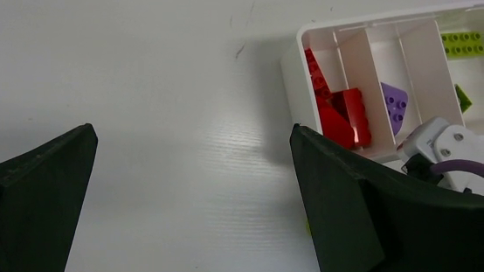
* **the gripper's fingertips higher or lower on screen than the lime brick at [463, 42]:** Lower.
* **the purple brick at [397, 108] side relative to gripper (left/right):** Right.
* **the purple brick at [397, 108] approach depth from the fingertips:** 15.6cm.
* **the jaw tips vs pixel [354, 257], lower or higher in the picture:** Higher.
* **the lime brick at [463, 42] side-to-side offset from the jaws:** Right by 33.3cm.
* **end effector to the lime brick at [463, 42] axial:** 23.8cm.
